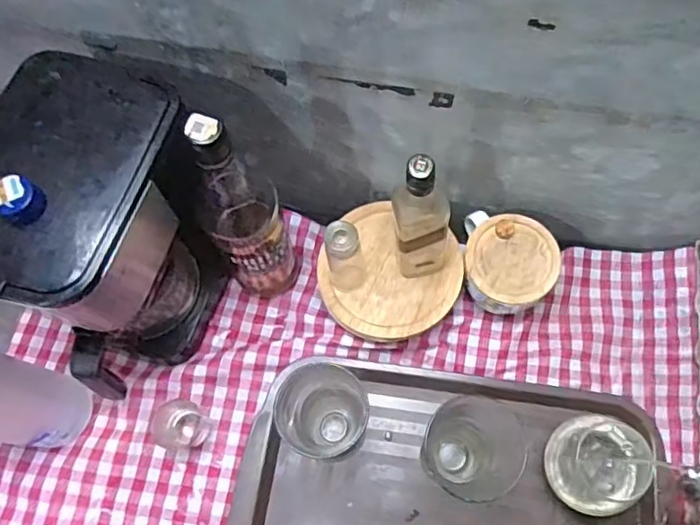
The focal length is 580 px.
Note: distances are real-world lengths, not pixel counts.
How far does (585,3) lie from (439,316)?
12.61 inches

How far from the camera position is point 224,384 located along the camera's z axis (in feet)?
2.06

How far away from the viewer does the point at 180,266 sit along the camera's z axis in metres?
0.61

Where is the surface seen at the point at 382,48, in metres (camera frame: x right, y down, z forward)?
(0.026, -0.166, 0.453)

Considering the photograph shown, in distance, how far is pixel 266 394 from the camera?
0.61 m

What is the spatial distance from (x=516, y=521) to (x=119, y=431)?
0.41 meters

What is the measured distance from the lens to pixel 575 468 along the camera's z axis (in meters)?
0.54

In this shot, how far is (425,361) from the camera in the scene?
629mm

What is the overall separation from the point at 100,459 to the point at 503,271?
1.483ft

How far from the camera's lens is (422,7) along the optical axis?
0.41 m

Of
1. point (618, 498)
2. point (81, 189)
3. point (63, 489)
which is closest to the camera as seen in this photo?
point (81, 189)

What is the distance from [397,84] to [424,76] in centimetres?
2.5

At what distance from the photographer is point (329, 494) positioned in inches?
23.07

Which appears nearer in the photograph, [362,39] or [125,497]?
[362,39]

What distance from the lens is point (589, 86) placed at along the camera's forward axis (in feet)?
1.45

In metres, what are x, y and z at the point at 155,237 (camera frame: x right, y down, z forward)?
(-0.155, -0.020, 0.480)

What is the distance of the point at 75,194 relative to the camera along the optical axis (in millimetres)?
426

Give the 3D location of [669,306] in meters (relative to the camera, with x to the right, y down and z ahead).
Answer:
(0.352, 0.048, 0.610)

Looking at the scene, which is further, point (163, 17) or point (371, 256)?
point (371, 256)

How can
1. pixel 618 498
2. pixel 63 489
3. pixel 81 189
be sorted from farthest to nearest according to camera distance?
pixel 63 489 > pixel 618 498 > pixel 81 189

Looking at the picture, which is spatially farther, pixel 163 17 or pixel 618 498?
pixel 618 498

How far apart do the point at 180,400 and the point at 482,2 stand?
477 millimetres

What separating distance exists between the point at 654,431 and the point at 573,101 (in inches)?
14.06
